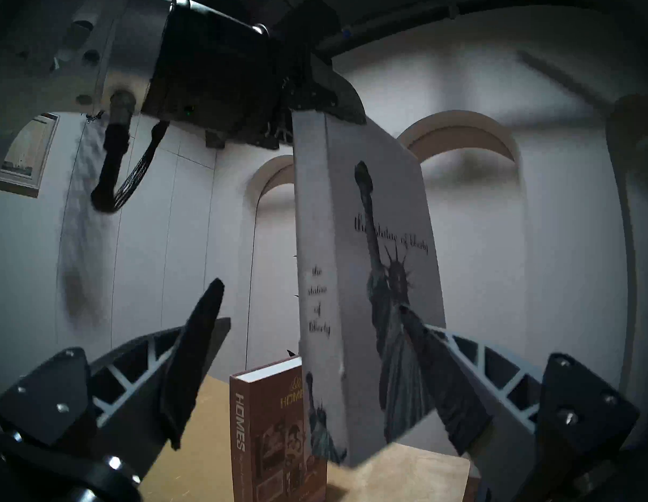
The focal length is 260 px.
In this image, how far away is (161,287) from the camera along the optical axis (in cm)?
203.2

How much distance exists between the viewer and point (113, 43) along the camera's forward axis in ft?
0.283

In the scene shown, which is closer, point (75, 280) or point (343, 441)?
point (343, 441)

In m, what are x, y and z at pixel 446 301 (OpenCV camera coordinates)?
(0.735, 0.306, 1.531)

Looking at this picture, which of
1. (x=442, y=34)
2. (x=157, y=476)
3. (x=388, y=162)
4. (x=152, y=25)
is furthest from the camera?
(x=442, y=34)

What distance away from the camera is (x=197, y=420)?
638 millimetres

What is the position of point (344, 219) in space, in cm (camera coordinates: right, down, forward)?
(1.4, -2.1, 17.6)

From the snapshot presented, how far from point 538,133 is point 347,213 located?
5.346ft

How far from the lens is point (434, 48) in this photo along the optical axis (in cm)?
155.8

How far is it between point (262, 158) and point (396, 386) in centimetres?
230.8

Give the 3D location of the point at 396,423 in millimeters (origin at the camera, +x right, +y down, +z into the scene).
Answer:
(53, 126, 178)

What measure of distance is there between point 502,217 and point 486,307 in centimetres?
52.7

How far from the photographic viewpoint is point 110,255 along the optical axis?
1.699 meters

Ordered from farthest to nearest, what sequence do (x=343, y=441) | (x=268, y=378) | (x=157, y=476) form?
(x=157, y=476) → (x=268, y=378) → (x=343, y=441)

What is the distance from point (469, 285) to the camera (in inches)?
58.07

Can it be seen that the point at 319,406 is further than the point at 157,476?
No

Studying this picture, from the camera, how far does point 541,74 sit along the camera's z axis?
46.99 inches

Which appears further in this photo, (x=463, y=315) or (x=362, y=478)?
(x=463, y=315)

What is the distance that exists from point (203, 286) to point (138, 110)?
253.2 centimetres

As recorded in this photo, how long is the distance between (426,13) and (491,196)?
1443 millimetres

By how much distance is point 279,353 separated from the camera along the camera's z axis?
6.832 feet

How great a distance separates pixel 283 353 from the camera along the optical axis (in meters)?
2.064

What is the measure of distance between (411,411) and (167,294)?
235.0cm
